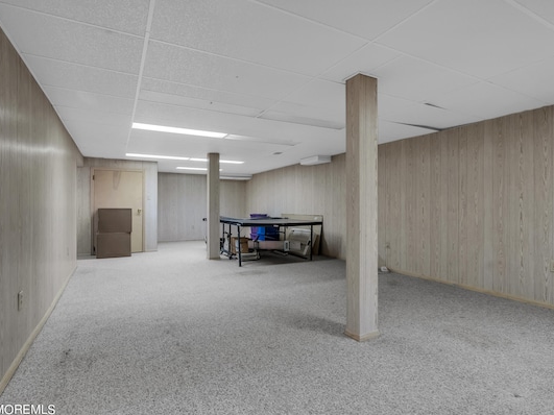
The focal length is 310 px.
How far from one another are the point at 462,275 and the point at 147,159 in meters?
6.82

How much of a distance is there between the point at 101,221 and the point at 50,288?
11.9ft

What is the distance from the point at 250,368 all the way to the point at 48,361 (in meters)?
1.48

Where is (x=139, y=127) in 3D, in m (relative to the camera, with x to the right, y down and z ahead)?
(-1.95, -1.14, 4.50)

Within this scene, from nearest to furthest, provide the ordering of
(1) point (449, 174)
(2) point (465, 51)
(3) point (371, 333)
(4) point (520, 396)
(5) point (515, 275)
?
(4) point (520, 396), (2) point (465, 51), (3) point (371, 333), (5) point (515, 275), (1) point (449, 174)

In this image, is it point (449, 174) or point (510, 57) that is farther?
point (449, 174)

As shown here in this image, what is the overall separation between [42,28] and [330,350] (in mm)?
2978

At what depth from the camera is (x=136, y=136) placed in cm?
502

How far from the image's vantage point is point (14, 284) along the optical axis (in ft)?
7.30

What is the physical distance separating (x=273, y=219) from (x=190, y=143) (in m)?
2.84

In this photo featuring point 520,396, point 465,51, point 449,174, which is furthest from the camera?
point 449,174

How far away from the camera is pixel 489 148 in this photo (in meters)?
3.99

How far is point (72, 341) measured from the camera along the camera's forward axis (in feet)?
8.68

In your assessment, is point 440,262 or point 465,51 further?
point 440,262

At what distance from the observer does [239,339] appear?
2.65m

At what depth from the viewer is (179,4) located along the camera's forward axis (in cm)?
177

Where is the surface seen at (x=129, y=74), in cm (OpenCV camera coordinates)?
(-125, -114, 271)

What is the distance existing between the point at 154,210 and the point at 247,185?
4121mm

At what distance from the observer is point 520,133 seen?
368 cm

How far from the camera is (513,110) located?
3.58m

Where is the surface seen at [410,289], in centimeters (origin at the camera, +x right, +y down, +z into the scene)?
(183, 112, 423)

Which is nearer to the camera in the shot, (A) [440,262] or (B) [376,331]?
(B) [376,331]

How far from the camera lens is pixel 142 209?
25.5 feet
